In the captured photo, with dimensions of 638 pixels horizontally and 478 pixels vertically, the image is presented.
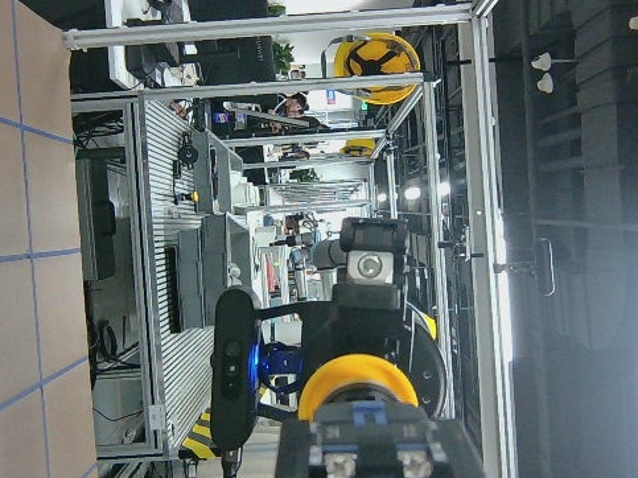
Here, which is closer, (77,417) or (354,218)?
(354,218)

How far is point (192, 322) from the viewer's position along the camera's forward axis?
2.208m

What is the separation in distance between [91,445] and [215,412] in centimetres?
118.8

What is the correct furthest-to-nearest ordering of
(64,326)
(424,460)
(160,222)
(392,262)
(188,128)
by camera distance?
(188,128), (160,222), (64,326), (392,262), (424,460)

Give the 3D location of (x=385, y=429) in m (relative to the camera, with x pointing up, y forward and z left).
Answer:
(-0.042, 0.135, -0.015)

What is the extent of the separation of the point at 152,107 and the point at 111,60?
0.679 ft

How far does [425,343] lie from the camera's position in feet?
1.010

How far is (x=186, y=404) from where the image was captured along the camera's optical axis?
228.6cm

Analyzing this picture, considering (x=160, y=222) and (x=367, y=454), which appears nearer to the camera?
(x=367, y=454)

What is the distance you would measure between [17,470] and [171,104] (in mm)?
1869

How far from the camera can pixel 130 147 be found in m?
2.069

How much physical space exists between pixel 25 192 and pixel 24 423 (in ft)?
1.377

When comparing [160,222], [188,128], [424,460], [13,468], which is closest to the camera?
[424,460]

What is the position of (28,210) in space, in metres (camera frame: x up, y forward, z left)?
(0.054, 1.157, 0.548)

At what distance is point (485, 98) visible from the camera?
145.8cm

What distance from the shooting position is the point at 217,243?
2267mm

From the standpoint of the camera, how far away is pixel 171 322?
217.9 centimetres

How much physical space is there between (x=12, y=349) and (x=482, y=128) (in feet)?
3.664

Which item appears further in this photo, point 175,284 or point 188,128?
point 188,128

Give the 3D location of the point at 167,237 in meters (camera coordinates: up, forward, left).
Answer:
(0.007, 2.223, 0.550)

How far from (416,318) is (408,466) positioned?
190 mm

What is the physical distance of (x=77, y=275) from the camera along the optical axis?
136.7cm

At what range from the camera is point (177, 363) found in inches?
86.91
